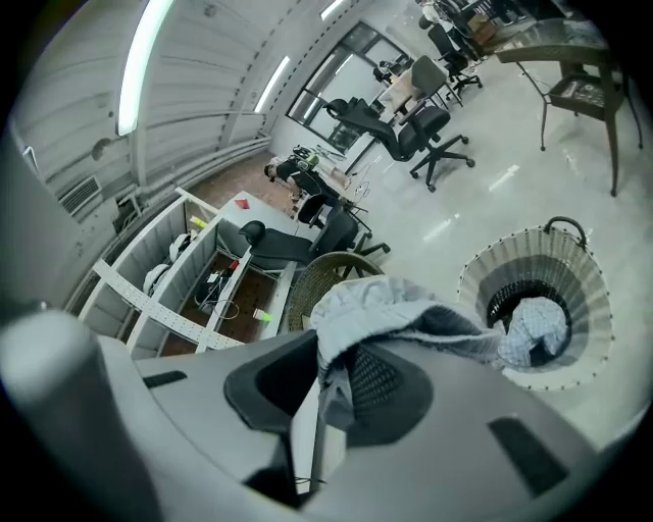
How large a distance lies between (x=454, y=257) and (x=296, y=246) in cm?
118.7

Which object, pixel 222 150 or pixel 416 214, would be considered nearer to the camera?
pixel 416 214

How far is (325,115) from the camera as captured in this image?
342.2cm

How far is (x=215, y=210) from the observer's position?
1.22 metres

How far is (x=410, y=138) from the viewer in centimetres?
91.9

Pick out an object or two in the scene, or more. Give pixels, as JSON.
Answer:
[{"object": "light checked cloth", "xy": [534, 331]}, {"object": "basket", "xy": [481, 267]}, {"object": "garment", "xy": [393, 304]}]

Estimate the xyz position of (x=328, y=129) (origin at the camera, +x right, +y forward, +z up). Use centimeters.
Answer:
(-10.8, 373.2, 371.0)

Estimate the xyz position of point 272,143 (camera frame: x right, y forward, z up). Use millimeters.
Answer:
(-1770, 3847, 3436)

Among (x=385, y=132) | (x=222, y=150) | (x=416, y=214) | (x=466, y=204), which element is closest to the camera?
(x=466, y=204)

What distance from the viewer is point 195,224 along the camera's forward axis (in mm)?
1154

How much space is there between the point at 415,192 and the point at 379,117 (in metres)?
3.09

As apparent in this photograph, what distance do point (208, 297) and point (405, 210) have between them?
6.108 ft

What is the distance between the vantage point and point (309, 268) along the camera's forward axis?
0.74 meters

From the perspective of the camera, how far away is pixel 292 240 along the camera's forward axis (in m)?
1.42

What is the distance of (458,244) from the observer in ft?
2.56

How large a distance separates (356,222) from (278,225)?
95.9cm

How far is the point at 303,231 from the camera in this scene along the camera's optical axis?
191.3 cm

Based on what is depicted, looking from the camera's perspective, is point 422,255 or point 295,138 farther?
point 295,138
